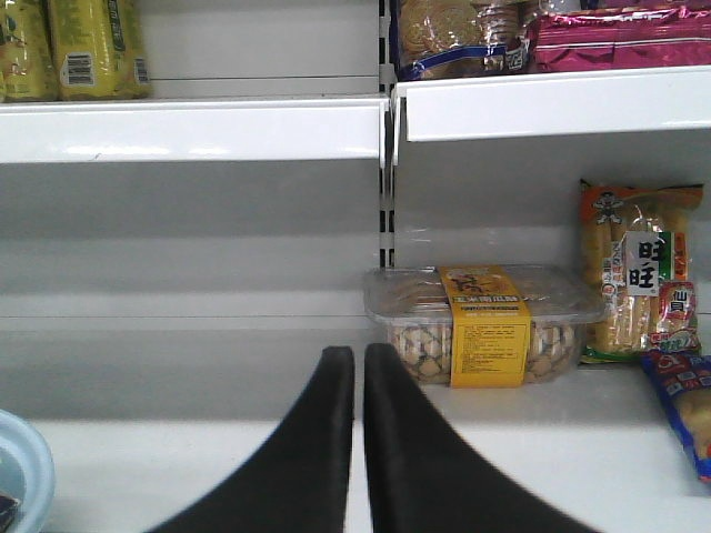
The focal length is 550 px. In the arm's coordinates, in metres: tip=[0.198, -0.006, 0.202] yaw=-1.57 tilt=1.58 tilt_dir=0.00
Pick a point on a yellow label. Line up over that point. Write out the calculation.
Yellow label: pixel (490, 311)
Spot straight below the gripper: (353, 384)
Offset right in the image ~ 0.132 m
Offset up in the image ~ 0.370 m
Image right, in the arm's axes = (cos(yaw), sin(yaw)) = (cos(-1.57), sin(-1.57)) = (0.001, -1.000)
Image up, in the arm's axes = (-sin(yaw), cos(yaw)) = (1.000, 0.001)
Move = offset right * image right + offset up * image up = 0.132 * (0.001, -1.000) + 0.370 * (1.000, 0.001) = (0.370, -0.132) m
New position = tip + move = (0.198, -0.006) + (0.370, -0.132) = (0.568, -0.138) m
Length of the move = sqrt(0.370**2 + (-0.132)**2) = 0.393 m
Lined up before the move (within 0.02 m)? 0.393 >= 0.02, so no
